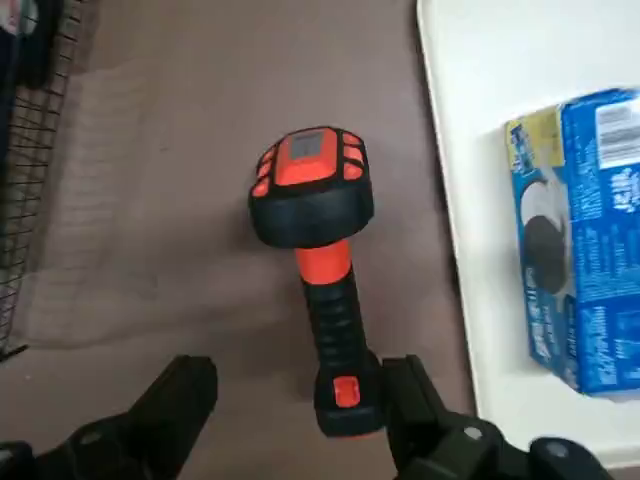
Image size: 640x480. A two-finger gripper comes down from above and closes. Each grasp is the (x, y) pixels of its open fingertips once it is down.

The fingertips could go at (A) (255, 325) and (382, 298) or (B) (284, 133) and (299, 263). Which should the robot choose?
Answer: B

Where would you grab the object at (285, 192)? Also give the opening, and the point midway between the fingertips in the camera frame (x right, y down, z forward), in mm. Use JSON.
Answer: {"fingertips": [[234, 193], [389, 171]], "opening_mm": 89, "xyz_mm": [-7, -35, 220]}

